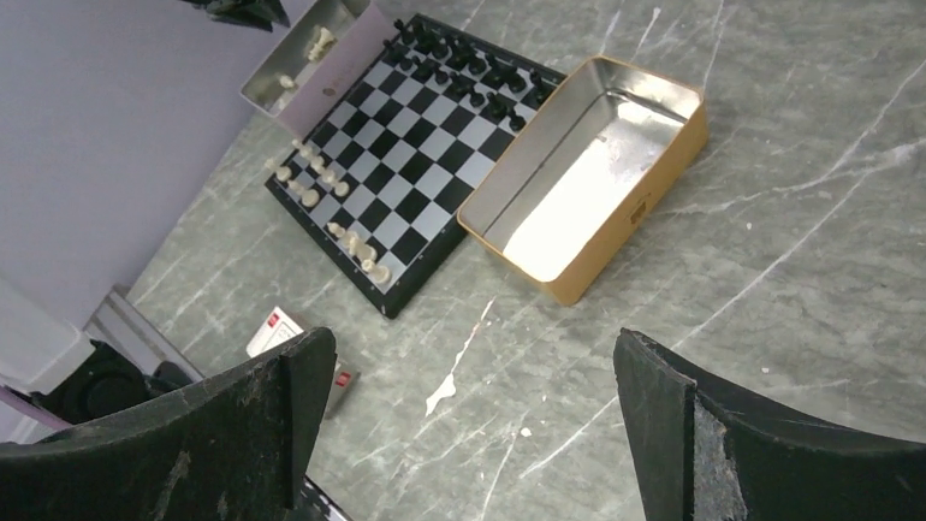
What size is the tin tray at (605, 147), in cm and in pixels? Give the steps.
Real size ≈ 19.3 cm
Edges: (511, 263), (662, 77)
Size in the image = sqrt((662 - 511)^2 + (263 - 77)^2) = 240 px
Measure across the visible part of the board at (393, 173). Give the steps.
Real size ≈ 27.9 cm
Edges: (327, 254), (499, 48)
Size in the image = sqrt((499 - 327)^2 + (254 - 48)^2) = 268 px
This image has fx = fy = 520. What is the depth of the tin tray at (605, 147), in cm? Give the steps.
Distance from the camera = focal length * real size / size in the image = 520 * 19.3 / 240 = 41.8 cm
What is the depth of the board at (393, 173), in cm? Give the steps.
Distance from the camera = focal length * real size / size in the image = 520 * 27.9 / 268 = 54.1 cm
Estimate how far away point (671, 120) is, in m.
0.440
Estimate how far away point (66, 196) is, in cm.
62.4
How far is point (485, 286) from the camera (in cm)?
45.8
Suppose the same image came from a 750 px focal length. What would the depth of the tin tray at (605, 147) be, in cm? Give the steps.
Distance from the camera = focal length * real size / size in the image = 750 * 19.3 / 240 = 60.3 cm
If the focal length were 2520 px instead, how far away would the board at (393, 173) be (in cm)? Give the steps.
Distance from the camera = focal length * real size / size in the image = 2520 * 27.9 / 268 = 262.3 cm
